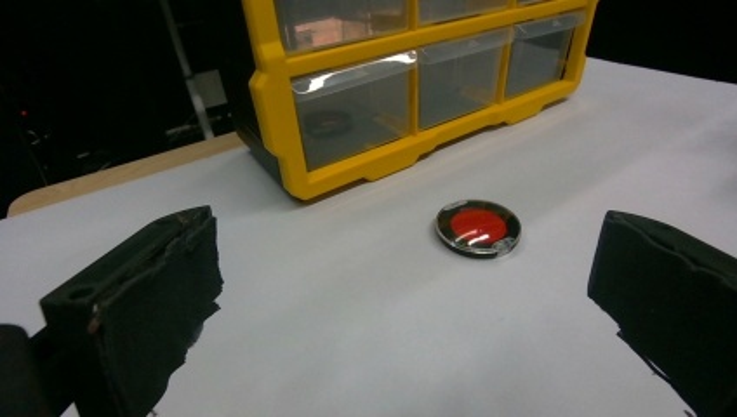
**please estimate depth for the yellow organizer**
approximately 30.5 cm

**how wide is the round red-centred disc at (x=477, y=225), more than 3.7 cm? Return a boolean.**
true

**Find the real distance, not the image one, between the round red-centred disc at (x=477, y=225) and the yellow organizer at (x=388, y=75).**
approximately 13.9 cm

